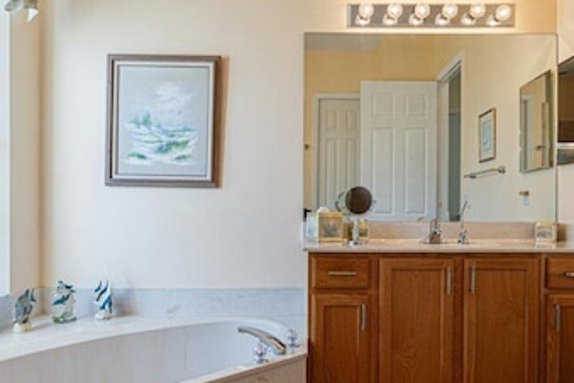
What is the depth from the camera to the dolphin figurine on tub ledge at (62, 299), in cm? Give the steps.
Opposite edges: (62, 280), (63, 323)
Physical span across the view ≈ 21.8 cm
Span in the image = sqrt((63 - 62)^2 + (323 - 280)^2) = 43 px
Focal length ≈ 550 px
Distance = focal length * physical span / span in the image = 550 * 21.8 / 43 = 278.8 cm
